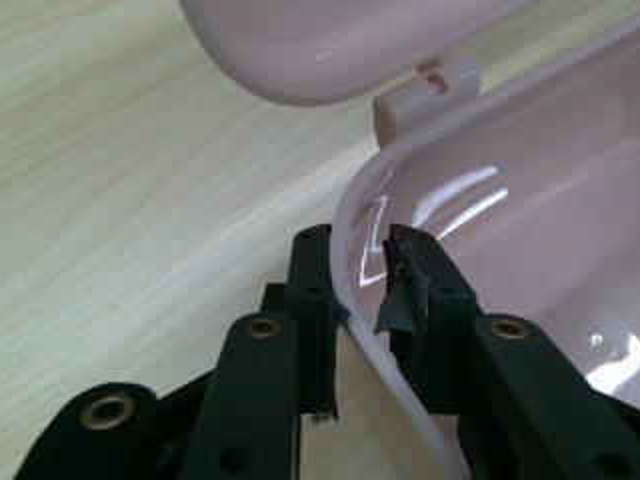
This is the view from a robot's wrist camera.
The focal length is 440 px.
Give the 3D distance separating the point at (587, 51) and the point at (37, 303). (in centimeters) 24.0
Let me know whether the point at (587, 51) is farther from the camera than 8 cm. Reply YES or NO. YES.
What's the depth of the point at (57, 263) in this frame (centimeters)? 20.4
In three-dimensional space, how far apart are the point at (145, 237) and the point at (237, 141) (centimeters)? 6.7
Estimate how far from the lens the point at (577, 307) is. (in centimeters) 19.8
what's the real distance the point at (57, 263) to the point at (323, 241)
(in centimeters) 16.0
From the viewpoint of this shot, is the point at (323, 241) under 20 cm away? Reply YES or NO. YES.
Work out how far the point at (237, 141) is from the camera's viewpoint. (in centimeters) 22.7
